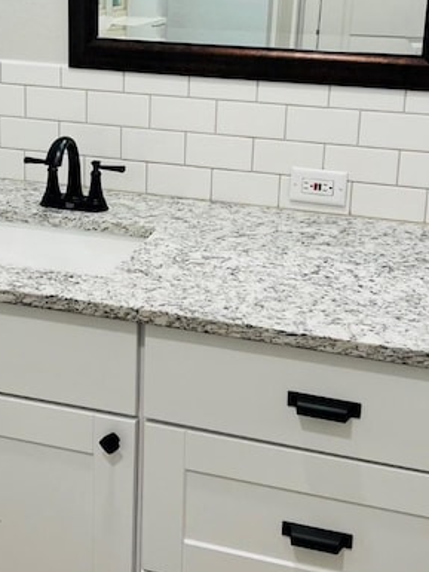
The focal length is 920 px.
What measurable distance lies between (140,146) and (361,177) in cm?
50

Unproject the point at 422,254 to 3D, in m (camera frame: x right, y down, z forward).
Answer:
(0.40, -0.06, 1.82)

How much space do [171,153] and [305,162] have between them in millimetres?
304

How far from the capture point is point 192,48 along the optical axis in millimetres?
1973

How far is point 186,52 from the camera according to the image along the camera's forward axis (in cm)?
198

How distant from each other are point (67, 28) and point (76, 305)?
815 mm

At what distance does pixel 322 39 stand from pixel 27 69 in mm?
692

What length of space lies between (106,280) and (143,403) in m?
0.22

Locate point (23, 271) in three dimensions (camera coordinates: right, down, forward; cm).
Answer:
(-34, -3, 163)

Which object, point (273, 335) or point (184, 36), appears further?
point (184, 36)

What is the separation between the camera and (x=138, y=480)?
1.63 metres

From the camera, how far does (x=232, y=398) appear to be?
5.04 ft

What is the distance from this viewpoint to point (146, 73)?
2.03 metres

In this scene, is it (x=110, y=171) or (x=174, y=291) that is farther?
(x=110, y=171)

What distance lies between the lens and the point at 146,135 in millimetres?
2075

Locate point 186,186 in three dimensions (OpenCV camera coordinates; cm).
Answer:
(-6, -23, 209)

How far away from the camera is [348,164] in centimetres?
199

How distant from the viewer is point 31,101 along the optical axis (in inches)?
83.2

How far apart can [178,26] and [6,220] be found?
0.57 m

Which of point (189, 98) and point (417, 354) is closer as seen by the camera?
point (417, 354)

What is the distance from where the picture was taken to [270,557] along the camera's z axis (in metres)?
1.61
